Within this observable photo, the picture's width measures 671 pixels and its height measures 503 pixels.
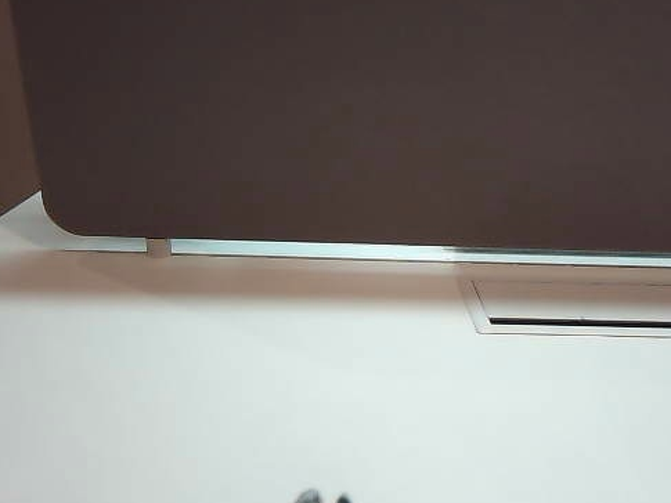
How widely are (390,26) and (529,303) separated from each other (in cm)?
27.9

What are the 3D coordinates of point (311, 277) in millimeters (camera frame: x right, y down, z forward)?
(-23, 25, 623)

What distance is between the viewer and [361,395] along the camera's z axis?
0.435 m

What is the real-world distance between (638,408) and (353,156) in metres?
0.337

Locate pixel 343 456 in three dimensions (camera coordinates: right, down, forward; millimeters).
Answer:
(5, 124, 377)

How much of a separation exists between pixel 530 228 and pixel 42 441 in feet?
1.544

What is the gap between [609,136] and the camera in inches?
23.19

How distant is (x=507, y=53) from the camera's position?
0.560 m

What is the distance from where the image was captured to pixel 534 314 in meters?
0.554

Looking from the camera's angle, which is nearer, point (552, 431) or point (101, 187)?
point (552, 431)

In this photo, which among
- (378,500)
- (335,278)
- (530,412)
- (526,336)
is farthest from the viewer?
(335,278)

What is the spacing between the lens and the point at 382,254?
66.7 centimetres

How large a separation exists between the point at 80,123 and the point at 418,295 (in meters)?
0.352

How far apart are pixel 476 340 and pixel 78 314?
0.333m

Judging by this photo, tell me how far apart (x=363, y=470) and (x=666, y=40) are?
0.460 m

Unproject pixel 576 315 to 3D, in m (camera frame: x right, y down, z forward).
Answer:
(0.217, 0.058, 0.552)

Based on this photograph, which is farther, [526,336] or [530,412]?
[526,336]

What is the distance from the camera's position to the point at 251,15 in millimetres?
558

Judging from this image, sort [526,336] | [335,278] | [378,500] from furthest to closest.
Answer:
[335,278], [526,336], [378,500]

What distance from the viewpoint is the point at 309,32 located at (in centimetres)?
56.1

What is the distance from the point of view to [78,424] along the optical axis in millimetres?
408

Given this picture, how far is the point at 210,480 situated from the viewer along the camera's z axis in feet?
1.177
